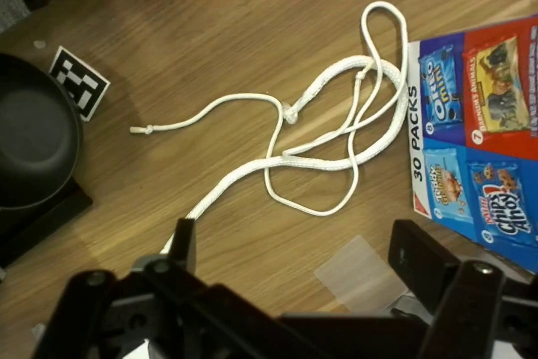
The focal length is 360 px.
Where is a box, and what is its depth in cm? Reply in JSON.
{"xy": [474, 75], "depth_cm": 36.0}
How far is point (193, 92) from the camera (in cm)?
47.2
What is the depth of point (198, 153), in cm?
49.5
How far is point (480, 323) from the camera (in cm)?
8.5
